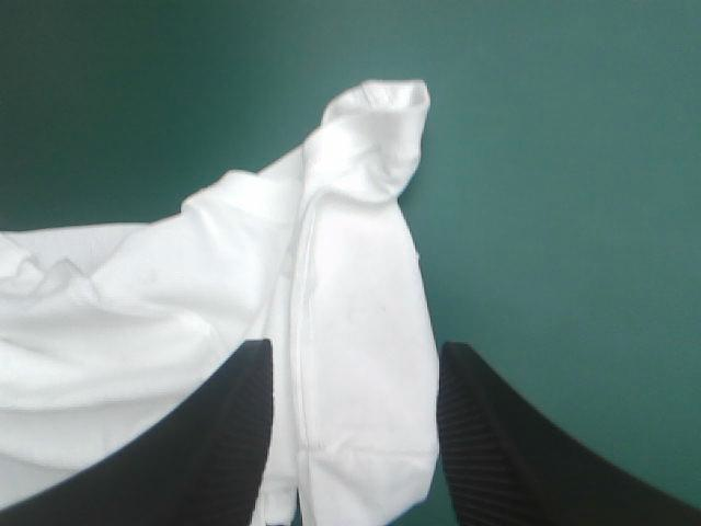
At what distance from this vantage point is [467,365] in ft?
0.345

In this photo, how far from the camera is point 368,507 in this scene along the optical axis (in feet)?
0.808

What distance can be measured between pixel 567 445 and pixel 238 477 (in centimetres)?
5.3

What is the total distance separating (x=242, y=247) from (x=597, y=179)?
0.622 feet

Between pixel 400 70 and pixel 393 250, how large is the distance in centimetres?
10.4

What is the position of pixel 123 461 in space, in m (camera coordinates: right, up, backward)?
(-0.030, -0.030, -0.073)

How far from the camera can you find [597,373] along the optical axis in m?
0.281

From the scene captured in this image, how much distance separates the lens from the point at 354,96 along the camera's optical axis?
0.889 feet

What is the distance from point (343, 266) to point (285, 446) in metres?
0.090

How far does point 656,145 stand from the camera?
0.286 meters

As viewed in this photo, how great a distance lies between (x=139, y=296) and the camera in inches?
10.25

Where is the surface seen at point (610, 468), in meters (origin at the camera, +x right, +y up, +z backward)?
(0.035, -0.031, -0.074)

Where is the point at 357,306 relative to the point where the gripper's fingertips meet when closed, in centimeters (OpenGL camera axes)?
(0.3, -0.1, -13.7)

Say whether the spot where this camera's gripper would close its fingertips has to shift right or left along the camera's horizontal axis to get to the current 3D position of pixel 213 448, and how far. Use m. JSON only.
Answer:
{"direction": "left", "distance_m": 0.021}

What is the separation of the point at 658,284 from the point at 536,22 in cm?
15.3

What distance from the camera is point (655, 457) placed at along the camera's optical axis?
27.6 cm

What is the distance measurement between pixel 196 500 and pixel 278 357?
0.190m

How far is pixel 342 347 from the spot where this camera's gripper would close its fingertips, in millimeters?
132

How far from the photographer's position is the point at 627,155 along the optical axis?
11.29 inches

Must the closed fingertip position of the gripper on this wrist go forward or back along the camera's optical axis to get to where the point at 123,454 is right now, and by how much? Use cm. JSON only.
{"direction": "back", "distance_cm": 4.7}

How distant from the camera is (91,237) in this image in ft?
1.008

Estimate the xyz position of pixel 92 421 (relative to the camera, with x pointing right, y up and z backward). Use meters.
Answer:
(-0.140, -0.100, -0.297)
